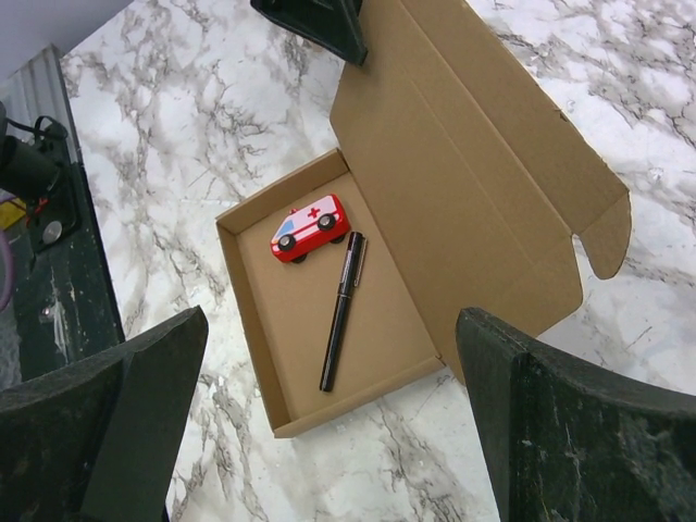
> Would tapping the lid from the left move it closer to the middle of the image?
no
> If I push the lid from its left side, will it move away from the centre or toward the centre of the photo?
away from the centre
